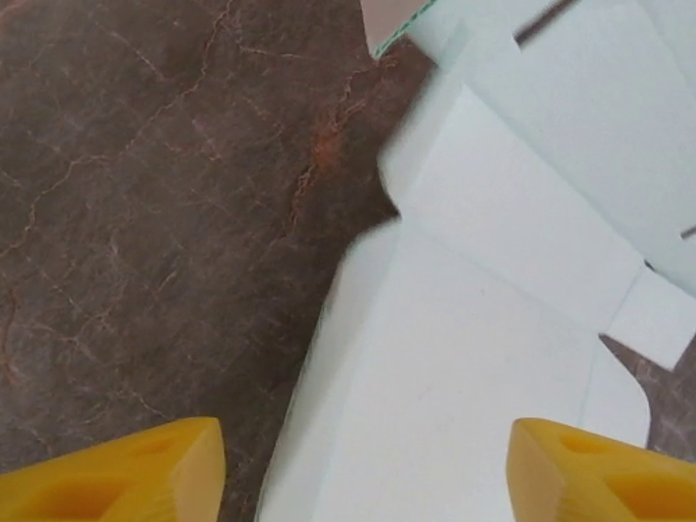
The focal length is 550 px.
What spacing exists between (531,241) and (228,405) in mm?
119

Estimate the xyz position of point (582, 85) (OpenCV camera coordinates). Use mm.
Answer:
(69, -52, 158)

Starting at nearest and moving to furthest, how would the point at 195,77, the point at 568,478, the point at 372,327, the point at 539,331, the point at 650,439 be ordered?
the point at 568,478 → the point at 372,327 → the point at 195,77 → the point at 539,331 → the point at 650,439

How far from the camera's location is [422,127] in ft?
0.49

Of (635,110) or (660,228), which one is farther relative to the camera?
(660,228)

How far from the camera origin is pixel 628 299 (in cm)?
24.4

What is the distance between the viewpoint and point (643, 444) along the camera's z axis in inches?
9.82

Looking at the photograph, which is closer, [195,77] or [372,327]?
[372,327]

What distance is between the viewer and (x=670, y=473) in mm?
71

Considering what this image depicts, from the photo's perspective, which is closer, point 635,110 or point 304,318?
point 635,110

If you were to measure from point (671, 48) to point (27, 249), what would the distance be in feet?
0.66

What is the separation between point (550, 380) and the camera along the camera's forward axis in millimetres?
217

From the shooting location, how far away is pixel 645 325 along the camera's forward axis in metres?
0.25

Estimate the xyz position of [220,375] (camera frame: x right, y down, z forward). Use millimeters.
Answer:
(-43, 38, 186)

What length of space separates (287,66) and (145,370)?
0.12 meters

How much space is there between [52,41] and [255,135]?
0.228 ft

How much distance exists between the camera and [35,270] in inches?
6.60

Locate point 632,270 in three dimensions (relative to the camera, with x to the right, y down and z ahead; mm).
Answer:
(127, 4, 240)

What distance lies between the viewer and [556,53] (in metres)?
0.15

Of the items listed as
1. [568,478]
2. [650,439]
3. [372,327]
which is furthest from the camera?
[650,439]

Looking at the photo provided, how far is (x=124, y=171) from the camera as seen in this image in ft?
0.58

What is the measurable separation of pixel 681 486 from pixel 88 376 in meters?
0.16

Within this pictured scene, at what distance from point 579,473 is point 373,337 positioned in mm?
87
